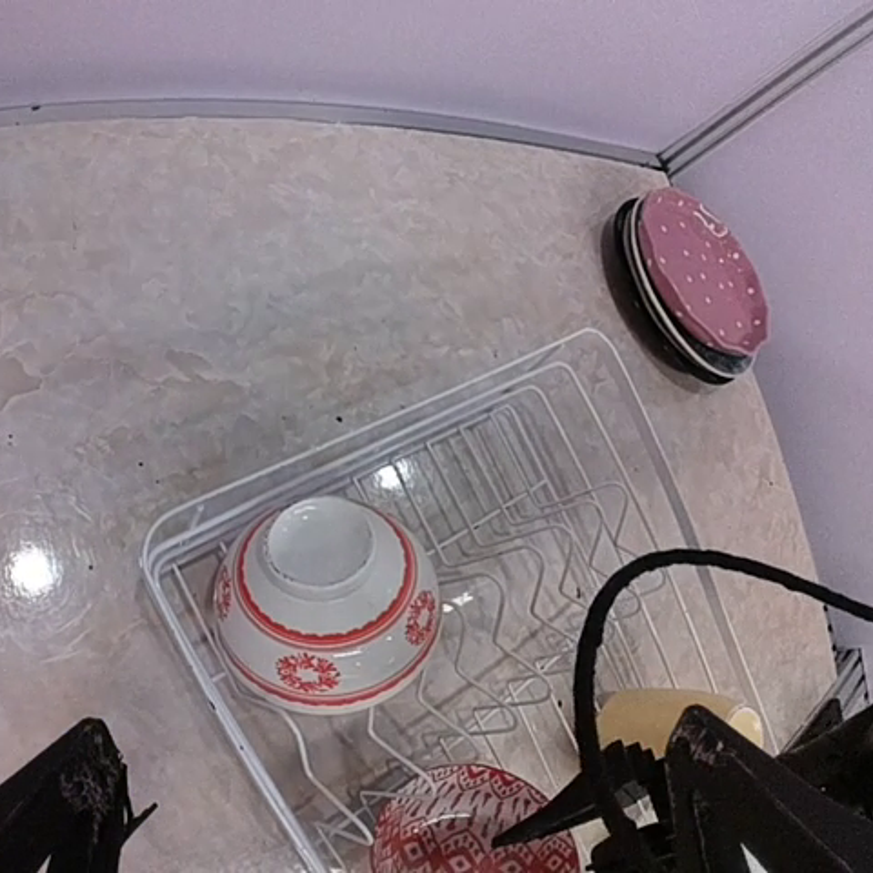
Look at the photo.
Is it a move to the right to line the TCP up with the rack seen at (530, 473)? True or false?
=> True.
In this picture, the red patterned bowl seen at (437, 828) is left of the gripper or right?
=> Relative to the gripper, the red patterned bowl seen at (437, 828) is on the right.
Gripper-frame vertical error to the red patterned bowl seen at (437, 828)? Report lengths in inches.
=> In the end effector's frame, the vertical correction needed to align with the red patterned bowl seen at (437, 828) is 7.1 in down.
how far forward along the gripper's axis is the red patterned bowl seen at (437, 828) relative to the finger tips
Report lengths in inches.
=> The remaining forward travel before the fingers are even with the red patterned bowl seen at (437, 828) is 3.4 in.
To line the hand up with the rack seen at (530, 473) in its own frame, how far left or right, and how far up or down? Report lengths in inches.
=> To line the gripper up with the rack seen at (530, 473) in its own frame, it should move 4.4 in right and 5.8 in down.
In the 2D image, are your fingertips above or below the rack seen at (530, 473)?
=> In the 2D image, the fingertips are below the rack seen at (530, 473).
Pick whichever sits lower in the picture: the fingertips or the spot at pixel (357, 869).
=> The spot at pixel (357, 869) is lower in the picture.
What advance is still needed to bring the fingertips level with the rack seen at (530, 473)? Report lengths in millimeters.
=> The rack seen at (530, 473) lies ahead of the gripper tips, along the gripper axis, by 354 mm.
